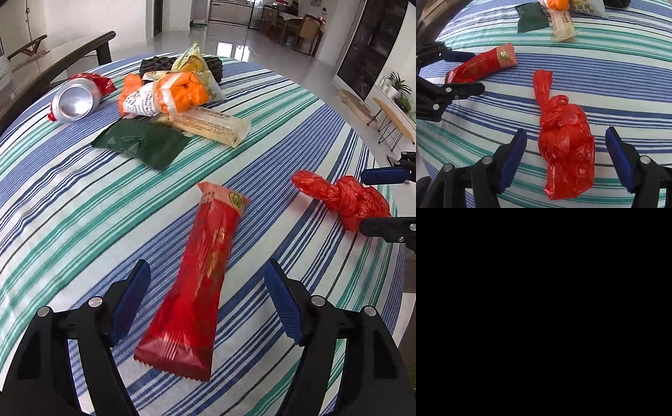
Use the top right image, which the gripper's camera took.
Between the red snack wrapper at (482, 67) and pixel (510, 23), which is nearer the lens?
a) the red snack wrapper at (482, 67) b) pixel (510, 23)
a)

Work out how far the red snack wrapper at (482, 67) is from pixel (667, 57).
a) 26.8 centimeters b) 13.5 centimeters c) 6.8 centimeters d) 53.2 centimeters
a)

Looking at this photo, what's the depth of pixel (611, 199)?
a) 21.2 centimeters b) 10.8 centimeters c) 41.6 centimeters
b)

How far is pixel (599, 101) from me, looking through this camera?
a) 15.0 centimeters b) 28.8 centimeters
a)

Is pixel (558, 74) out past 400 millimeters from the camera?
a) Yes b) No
b)

